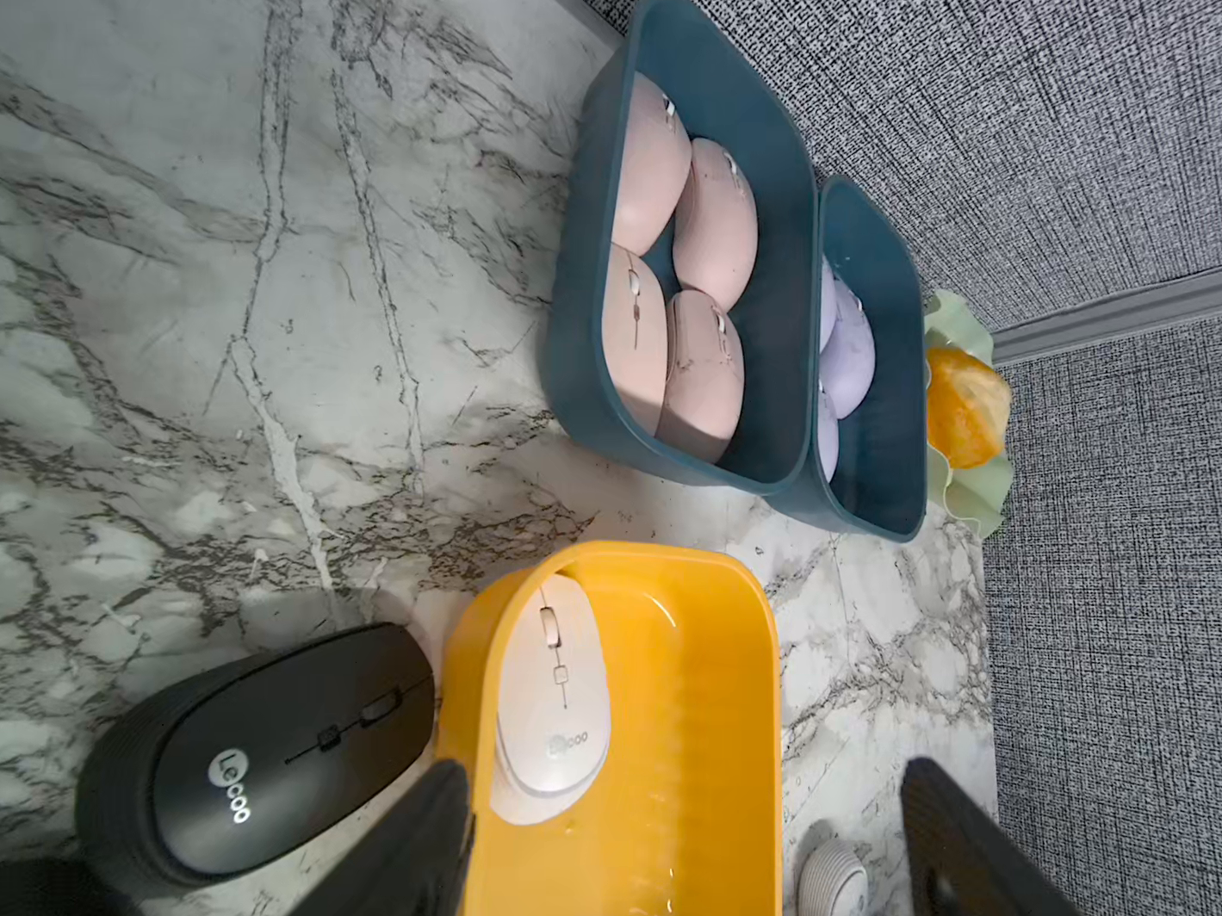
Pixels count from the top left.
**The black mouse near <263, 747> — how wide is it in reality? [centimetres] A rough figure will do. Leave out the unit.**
6

